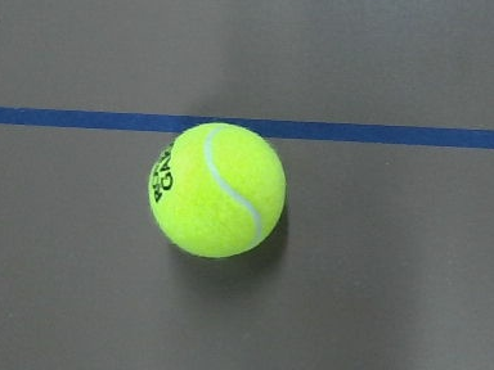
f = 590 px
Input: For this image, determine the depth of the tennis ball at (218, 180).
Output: 27.4 cm
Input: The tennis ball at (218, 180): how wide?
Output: 6.6 cm
